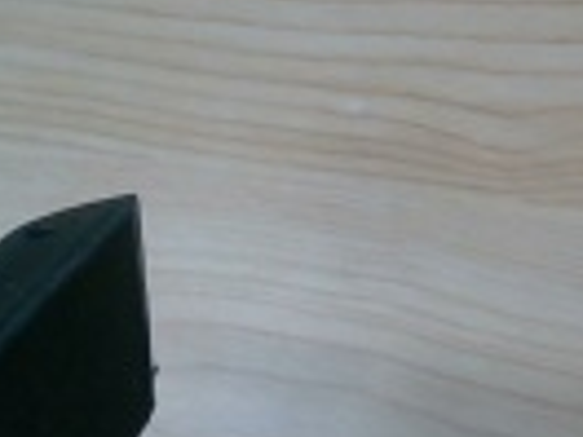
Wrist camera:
The range offset of the spot at pixel (311, 11) beyond the spot at pixel (311, 430) is 6 centimeters.
